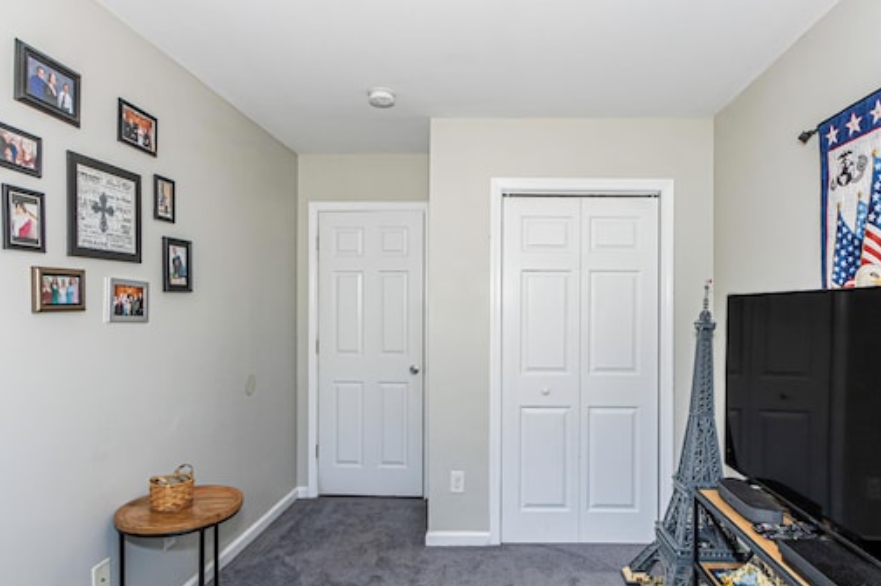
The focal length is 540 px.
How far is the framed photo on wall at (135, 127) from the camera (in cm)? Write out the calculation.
Endpoints: (118, 98), (155, 157)
Physical span ≈ 27.2 cm
Span in the image = √((155 - 118)² + (157 - 98)²) = 70 px
Distance from the camera = focal length · physical span / span in the image = 540 · 27.2 / 70 = 209.8 cm
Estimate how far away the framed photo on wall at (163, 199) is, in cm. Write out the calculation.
Endpoints: (164, 176), (164, 222)
Physical span ≈ 19.6 cm
Span in the image = 222 - 176 = 46 px
Distance from the camera = focal length · physical span / span in the image = 540 · 19.6 / 46 = 230.1 cm
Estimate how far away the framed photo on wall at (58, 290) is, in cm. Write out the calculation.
Endpoints: (31, 290), (86, 290)
Physical span ≈ 17.7 cm
Span in the image = 86 - 31 = 55 px
Distance from the camera = focal length · physical span / span in the image = 540 · 17.7 / 55 = 173.8 cm
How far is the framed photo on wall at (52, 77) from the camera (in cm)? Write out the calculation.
Endpoints: (16, 38), (79, 126)
Physical span ≈ 33.8 cm
Span in the image = √((79 - 16)² + (126 - 38)²) = 108 px
Distance from the camera = focal length · physical span / span in the image = 540 · 33.8 / 108 = 169.0 cm
